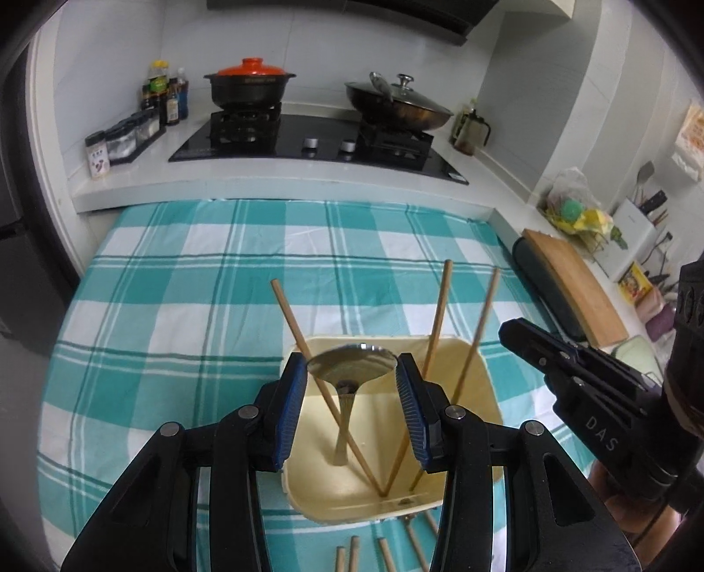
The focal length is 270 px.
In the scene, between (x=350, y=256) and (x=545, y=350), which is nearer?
(x=545, y=350)

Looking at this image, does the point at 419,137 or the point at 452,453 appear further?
the point at 419,137

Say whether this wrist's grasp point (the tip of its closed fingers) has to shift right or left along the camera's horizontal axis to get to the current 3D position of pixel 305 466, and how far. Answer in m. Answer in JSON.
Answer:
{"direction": "left", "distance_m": 0.043}

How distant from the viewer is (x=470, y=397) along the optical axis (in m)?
0.20

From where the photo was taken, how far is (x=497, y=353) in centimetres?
36.7

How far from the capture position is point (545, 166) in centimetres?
60.9

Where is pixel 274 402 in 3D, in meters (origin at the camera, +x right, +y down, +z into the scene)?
(-0.025, 0.037, 0.083)

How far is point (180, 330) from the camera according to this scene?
0.29 m

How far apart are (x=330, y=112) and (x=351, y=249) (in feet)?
2.33

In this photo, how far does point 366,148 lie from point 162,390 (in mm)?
691

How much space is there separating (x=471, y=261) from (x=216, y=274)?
0.46m

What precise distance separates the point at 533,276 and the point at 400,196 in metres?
0.33

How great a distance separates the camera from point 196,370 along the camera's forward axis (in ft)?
0.87

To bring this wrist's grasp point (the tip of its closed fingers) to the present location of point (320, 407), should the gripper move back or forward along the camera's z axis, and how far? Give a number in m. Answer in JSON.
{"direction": "forward", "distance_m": 0.140}

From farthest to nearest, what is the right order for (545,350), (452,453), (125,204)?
(125,204) > (545,350) > (452,453)

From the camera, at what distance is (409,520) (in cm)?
20.1

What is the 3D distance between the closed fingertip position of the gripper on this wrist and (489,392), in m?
0.13

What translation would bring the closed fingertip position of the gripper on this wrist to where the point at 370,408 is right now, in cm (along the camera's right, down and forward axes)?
(2.3, 9.5, 15.2)

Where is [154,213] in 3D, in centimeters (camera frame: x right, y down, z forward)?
(-37.8, -15.1, 41.2)

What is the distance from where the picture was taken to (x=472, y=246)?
0.55 meters

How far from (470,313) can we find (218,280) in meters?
0.39

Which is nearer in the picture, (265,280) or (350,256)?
(265,280)

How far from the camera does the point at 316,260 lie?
417 mm

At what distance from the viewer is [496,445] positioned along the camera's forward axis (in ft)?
0.21

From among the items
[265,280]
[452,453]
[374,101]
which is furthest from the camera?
[374,101]

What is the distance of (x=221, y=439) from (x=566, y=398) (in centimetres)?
13.4

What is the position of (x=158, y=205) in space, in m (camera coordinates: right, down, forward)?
(-0.385, -0.172, 0.427)
